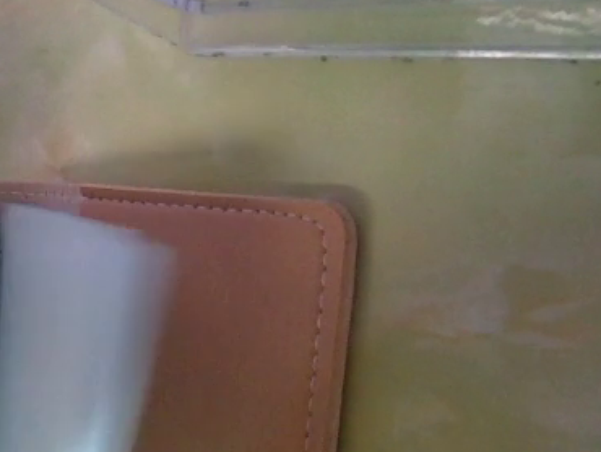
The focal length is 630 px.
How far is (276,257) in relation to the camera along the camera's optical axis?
0.309 feet

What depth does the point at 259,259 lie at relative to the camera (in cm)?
9.5

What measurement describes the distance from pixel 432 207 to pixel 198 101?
0.044 metres

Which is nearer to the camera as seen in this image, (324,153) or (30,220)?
(324,153)

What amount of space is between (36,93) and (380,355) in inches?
3.64

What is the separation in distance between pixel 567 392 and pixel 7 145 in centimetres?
12.2

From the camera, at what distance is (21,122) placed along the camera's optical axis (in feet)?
0.443

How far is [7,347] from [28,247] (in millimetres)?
23

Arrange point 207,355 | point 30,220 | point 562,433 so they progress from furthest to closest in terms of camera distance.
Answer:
1. point 30,220
2. point 207,355
3. point 562,433

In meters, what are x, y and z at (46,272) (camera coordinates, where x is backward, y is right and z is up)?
(-0.122, -0.051, -0.009)

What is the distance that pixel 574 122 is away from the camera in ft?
0.240

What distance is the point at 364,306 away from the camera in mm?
88

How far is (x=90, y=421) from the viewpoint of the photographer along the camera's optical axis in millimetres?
113

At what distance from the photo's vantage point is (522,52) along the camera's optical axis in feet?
0.250

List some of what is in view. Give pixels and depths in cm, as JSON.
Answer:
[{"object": "open card holder", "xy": [197, 345], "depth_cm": 10.1}]

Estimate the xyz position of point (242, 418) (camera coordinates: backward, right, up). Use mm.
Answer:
(-96, -9, -30)

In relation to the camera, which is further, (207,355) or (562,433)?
(207,355)

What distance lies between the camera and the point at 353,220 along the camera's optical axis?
0.291ft
